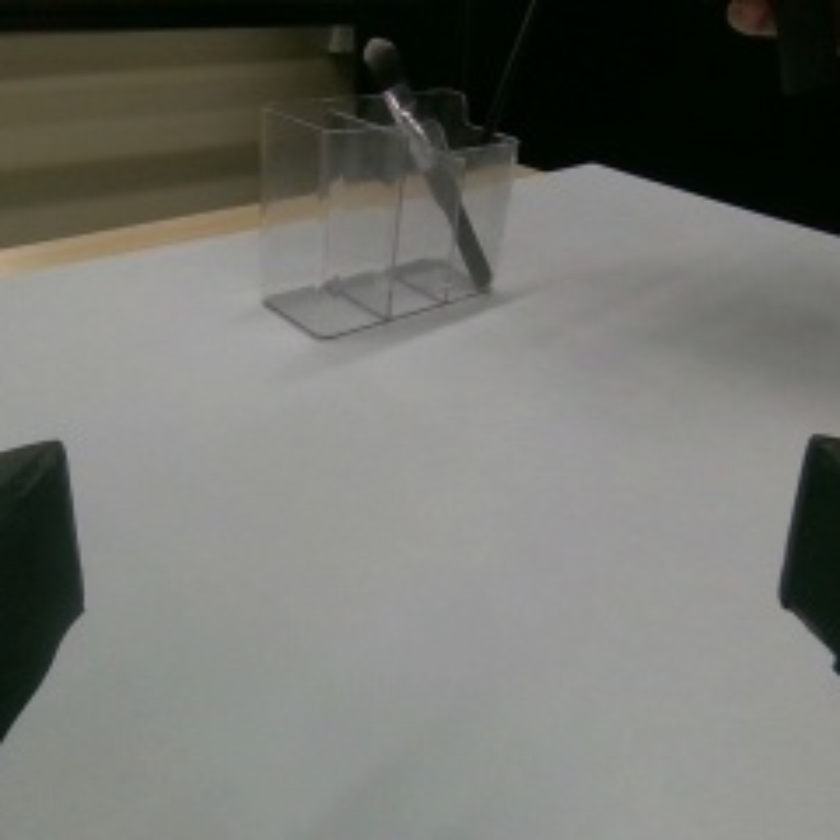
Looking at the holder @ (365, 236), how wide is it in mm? around 129 millimeters
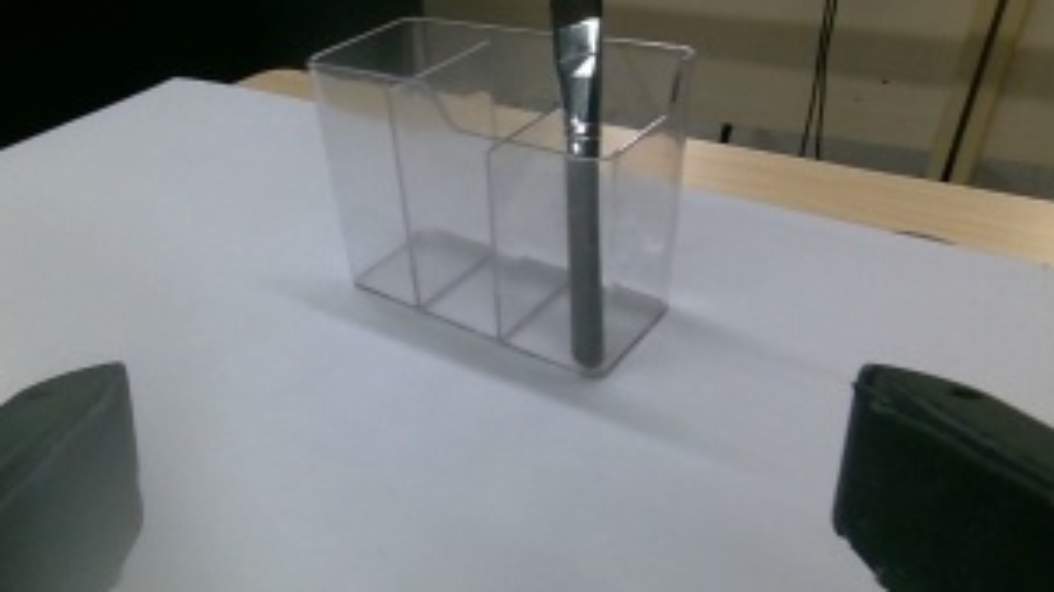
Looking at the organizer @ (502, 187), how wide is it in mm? around 132 millimeters
